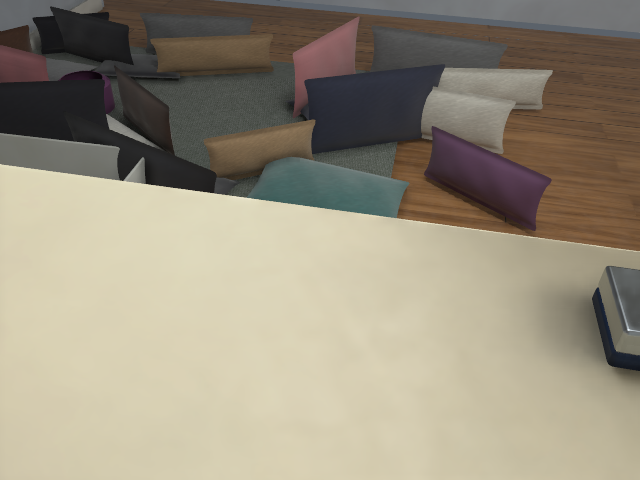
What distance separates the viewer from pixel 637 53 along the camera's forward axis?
322.5cm

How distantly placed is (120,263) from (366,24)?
3468mm

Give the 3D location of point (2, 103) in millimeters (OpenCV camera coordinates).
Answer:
(-1061, -456, 1975)

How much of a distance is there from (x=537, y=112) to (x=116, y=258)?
8.648 ft

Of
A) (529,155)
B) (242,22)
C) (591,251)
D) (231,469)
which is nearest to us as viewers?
(231,469)

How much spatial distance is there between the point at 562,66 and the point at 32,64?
2484 mm

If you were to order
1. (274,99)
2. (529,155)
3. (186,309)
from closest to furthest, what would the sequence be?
1. (186,309)
2. (529,155)
3. (274,99)

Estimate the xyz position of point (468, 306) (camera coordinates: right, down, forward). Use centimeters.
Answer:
(6.3, 2.8, 25.2)

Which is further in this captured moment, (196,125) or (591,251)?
(196,125)

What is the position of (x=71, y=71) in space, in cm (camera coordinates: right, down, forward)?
(-113.1, -76.7, 269.1)

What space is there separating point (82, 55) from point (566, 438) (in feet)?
10.270

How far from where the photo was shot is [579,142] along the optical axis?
2.410 metres

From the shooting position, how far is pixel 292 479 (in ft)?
0.618

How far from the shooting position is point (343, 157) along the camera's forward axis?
2.238 meters

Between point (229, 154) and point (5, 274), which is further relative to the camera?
point (229, 154)

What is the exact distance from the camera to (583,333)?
24.2cm

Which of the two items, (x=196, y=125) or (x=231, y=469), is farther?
(x=196, y=125)

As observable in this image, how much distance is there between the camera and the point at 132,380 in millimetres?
217

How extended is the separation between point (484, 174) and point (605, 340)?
5.734ft

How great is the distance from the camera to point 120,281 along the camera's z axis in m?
0.258

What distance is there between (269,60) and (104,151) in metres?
1.313

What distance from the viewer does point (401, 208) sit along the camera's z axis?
6.582ft

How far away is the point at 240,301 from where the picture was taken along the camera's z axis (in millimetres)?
251
